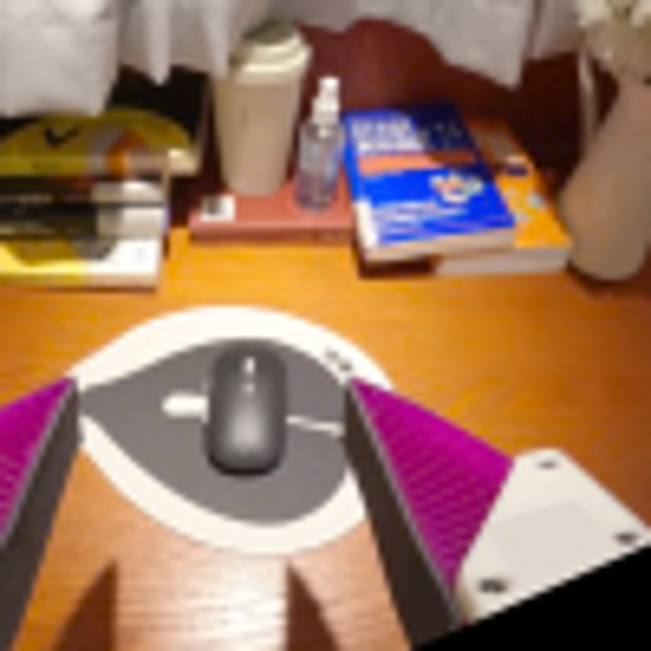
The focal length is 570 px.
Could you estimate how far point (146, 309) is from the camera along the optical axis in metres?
0.490

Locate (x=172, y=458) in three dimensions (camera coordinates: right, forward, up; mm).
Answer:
(-107, 409, -103)

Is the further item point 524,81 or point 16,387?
point 524,81

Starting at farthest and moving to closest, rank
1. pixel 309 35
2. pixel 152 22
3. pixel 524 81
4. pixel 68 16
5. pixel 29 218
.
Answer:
pixel 524 81, pixel 309 35, pixel 29 218, pixel 152 22, pixel 68 16

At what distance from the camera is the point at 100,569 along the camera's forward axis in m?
0.351

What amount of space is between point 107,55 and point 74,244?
21.5 centimetres

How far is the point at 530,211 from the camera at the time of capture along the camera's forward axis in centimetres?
56.9

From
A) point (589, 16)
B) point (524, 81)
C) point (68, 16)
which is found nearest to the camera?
point (68, 16)

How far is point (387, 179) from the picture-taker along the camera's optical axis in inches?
22.01

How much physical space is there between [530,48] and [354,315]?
1.003 ft

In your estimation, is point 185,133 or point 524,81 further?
point 524,81

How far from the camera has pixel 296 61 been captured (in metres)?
0.448

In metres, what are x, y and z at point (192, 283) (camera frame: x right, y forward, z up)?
(-0.122, 0.513, 0.037)

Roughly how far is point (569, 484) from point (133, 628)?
32.9cm

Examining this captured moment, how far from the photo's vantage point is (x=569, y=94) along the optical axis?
2.146 ft

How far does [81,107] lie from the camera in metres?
0.337

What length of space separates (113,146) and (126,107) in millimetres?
73

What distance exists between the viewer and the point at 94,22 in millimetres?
297

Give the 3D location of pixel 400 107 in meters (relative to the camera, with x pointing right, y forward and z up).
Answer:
(0.094, 0.632, 0.248)

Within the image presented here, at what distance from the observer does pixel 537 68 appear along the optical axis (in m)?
0.619

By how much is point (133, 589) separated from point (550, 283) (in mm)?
465

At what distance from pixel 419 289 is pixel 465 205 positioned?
91 mm

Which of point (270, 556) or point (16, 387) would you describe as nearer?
point (270, 556)
